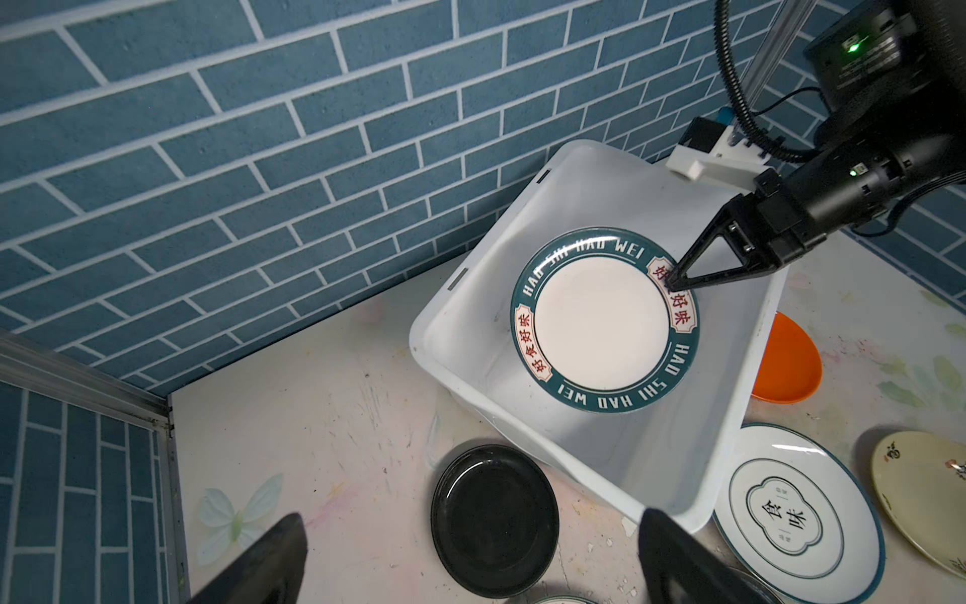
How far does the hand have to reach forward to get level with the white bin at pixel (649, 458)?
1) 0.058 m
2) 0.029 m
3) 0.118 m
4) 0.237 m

4)

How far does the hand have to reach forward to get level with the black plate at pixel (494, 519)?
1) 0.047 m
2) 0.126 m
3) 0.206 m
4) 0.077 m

3)

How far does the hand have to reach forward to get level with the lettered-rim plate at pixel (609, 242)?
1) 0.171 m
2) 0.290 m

2)

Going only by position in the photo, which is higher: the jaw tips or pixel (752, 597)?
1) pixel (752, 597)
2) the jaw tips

2)

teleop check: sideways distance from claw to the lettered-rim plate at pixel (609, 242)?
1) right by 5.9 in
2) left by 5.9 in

1)

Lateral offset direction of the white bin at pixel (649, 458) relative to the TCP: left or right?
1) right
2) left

1)

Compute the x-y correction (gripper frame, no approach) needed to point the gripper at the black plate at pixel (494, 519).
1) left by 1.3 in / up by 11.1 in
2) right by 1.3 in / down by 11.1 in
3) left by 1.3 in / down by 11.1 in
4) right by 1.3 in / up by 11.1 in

2)

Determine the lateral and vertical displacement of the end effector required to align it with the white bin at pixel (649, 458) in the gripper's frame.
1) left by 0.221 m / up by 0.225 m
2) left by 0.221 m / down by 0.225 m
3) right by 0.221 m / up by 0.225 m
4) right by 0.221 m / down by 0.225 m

4)

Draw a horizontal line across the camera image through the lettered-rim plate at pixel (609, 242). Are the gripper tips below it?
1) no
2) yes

2)

